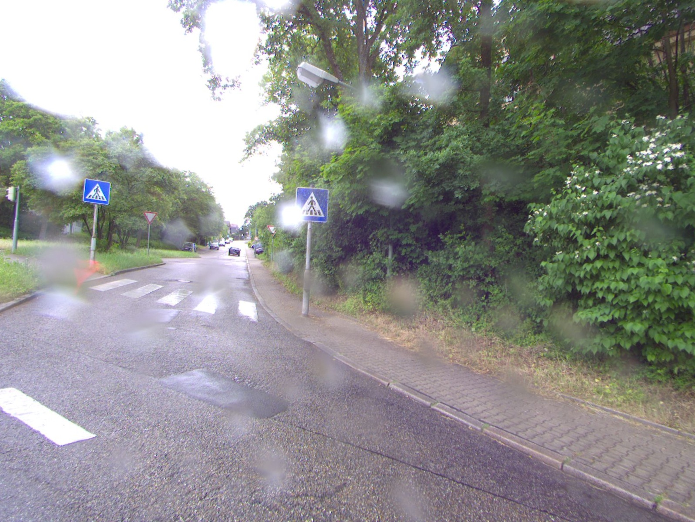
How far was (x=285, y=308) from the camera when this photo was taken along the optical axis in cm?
1223

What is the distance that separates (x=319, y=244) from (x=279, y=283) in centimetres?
611

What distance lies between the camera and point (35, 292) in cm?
940

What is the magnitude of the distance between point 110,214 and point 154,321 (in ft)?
51.4

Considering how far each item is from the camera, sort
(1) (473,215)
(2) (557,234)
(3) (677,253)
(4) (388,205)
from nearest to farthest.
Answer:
(3) (677,253) < (2) (557,234) < (4) (388,205) < (1) (473,215)

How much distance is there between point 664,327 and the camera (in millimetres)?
5422

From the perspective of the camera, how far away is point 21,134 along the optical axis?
36.9 m

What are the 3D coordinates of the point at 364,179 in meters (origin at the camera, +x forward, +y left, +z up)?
(9.73, -0.39, 1.76)

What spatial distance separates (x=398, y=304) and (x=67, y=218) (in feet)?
49.0

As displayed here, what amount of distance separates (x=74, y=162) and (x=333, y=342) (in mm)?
15478

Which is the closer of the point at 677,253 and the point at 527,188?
the point at 677,253

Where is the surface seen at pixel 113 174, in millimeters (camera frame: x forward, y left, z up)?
(18278, 9777, 3456)

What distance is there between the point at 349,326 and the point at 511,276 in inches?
147

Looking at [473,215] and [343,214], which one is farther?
[343,214]

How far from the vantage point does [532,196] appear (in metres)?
7.64

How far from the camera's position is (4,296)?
26.0ft

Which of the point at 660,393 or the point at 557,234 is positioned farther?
the point at 557,234

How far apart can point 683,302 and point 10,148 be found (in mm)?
51622

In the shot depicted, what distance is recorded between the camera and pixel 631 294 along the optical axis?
18.0 ft

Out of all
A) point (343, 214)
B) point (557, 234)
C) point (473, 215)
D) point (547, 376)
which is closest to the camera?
point (547, 376)

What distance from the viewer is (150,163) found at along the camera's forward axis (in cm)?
2031

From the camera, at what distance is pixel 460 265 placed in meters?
8.58

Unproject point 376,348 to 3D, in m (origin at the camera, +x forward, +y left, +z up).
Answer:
(7.80, -0.55, -1.54)
